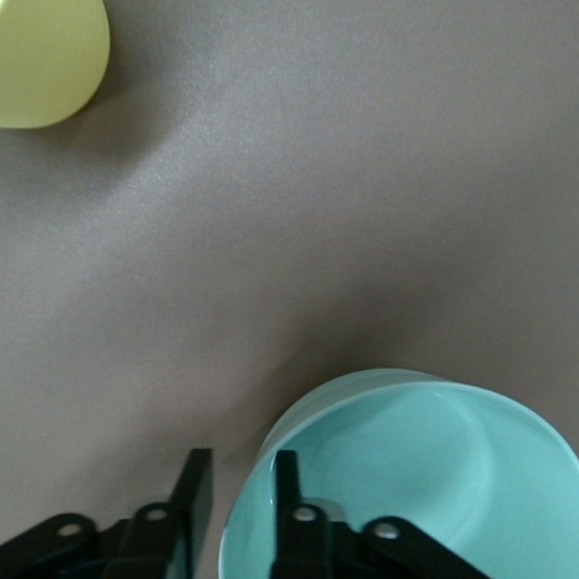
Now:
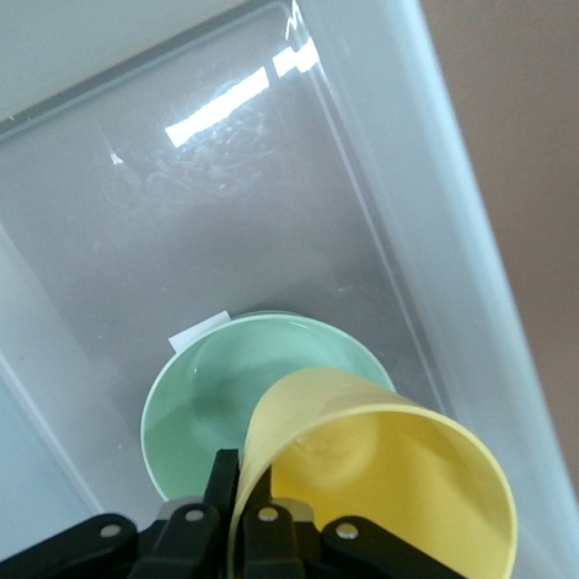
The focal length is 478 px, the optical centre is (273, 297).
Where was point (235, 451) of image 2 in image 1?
on the gripper
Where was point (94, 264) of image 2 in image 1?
out of view
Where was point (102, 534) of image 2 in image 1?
on the gripper
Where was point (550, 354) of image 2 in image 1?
out of view
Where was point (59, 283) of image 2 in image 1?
out of view
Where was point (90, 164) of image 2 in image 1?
out of view
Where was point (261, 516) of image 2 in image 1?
on the gripper
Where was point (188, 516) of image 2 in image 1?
on the gripper
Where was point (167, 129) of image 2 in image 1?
out of view
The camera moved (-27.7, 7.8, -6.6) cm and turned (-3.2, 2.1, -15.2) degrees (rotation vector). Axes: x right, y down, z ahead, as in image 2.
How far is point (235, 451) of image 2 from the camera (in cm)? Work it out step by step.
In image 1: it moves with the camera, so can't triangulate
Depth ~ 16.1 cm
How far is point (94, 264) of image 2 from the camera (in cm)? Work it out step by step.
In image 1: out of view, so can't triangulate
Depth ~ 24.4 cm
